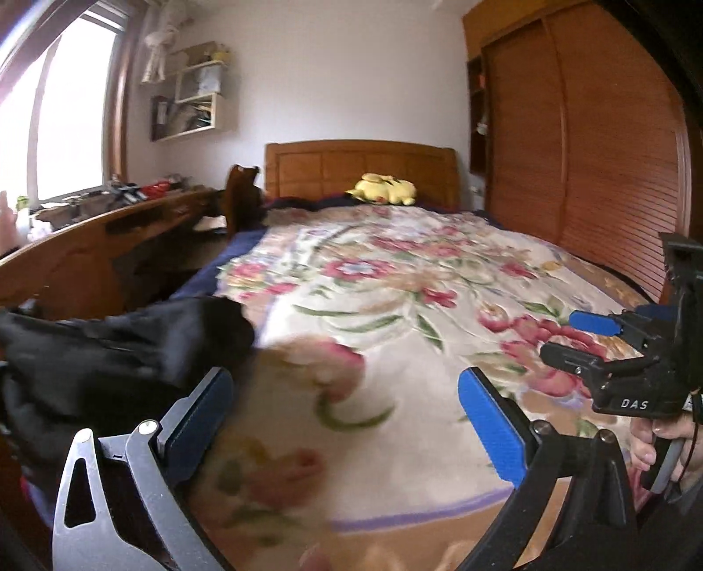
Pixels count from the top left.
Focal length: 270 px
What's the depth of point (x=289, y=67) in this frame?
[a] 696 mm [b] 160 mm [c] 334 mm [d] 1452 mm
d

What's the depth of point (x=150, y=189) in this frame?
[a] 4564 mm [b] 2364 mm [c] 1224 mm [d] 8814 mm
c

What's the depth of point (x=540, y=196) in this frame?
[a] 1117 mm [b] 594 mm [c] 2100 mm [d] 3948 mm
a

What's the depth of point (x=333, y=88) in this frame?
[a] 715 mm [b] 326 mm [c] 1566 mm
c

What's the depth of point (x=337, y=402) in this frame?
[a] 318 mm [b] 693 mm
a

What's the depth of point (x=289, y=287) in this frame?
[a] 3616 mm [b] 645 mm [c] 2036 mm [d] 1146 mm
b

